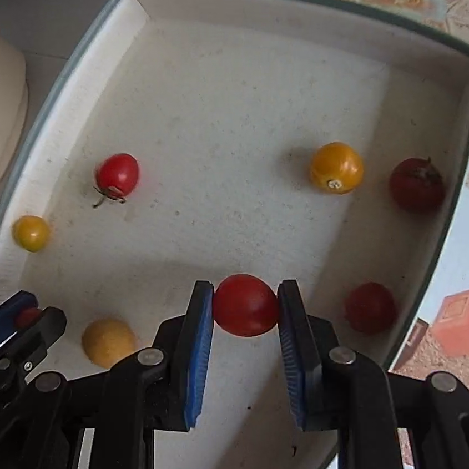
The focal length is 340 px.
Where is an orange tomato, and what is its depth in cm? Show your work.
Pixel: (336, 166)
Edge pixels: (313, 156), (360, 180)
Span in pixels = √((360 - 313)² + (180 - 156)²) = 53 px
Actual span ≈ 2.2 cm
Distance = focal length · actual span / span in pixels = 340 · 2.2 / 53 = 14.1 cm
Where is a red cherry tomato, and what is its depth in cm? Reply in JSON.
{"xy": [244, 302], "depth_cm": 11.7}
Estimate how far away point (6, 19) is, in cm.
138.5
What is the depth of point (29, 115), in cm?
108.7
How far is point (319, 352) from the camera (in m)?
0.080
